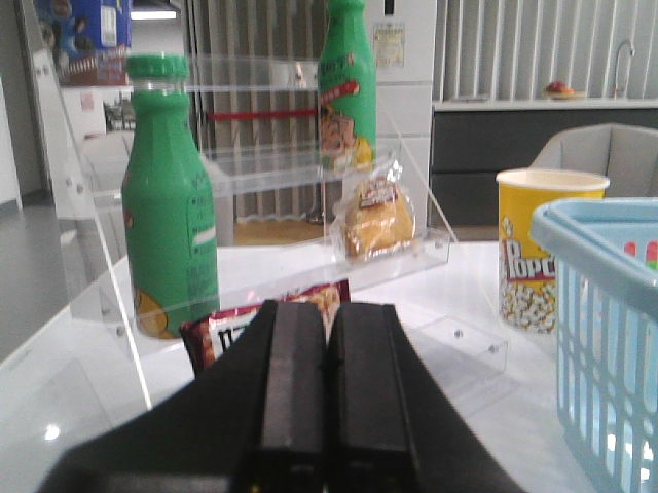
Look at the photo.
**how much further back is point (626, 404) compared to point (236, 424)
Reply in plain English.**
Relative to point (236, 424), point (626, 404) is further back by 244 millimetres.

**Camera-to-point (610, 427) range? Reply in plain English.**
The estimated depth of point (610, 427) from the camera is 338 millimetres.

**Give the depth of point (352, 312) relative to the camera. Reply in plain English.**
From where the picture was taken, point (352, 312) is about 109 millimetres away.

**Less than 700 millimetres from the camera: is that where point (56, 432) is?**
yes

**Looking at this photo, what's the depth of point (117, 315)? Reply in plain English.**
Along the camera's viewing axis, point (117, 315) is 359 millimetres out.

